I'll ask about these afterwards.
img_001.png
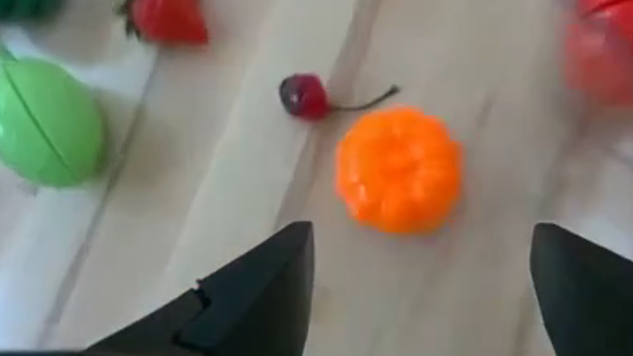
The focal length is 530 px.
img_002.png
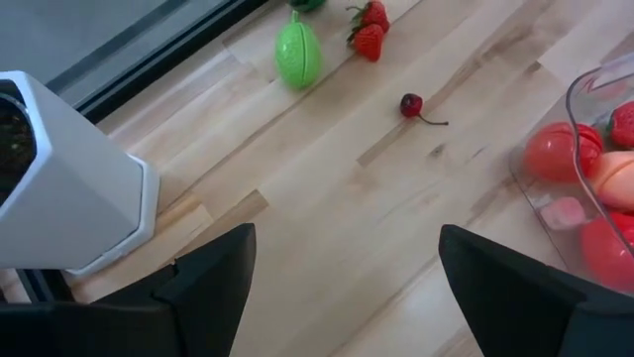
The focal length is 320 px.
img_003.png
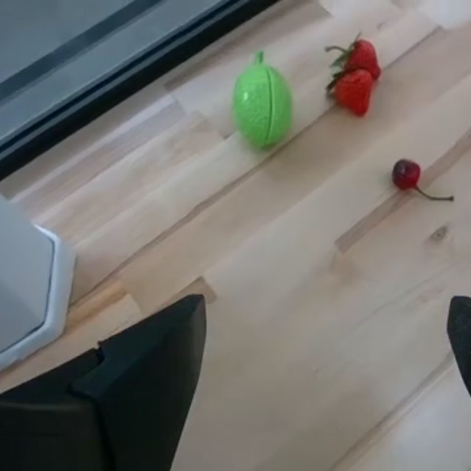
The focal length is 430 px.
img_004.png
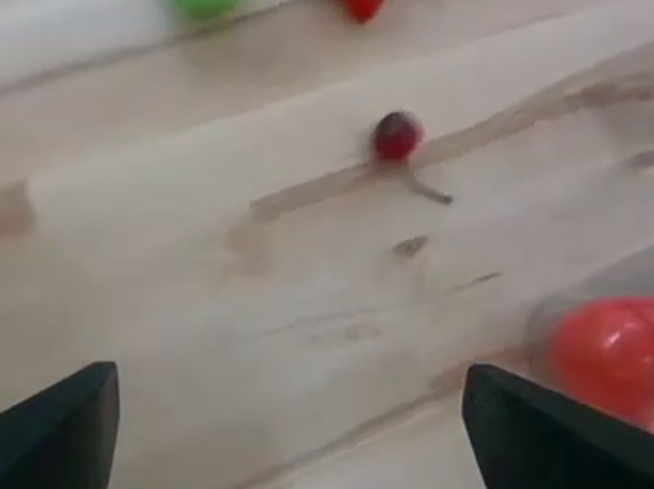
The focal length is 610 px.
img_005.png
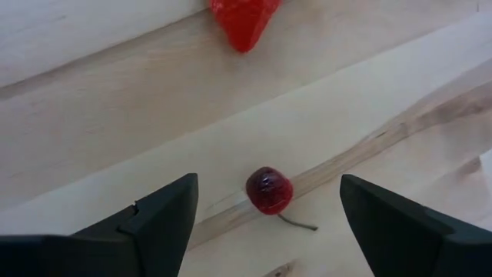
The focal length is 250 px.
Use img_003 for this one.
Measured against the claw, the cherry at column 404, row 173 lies right.
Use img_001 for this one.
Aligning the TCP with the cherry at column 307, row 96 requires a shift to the left.
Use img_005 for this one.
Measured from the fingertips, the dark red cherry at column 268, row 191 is 0.01 m away.
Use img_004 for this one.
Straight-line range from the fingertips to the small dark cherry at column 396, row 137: 0.21 m.
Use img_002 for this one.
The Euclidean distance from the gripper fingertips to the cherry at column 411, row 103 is 0.25 m.
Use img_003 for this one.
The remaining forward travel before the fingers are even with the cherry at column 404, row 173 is 0.23 m.
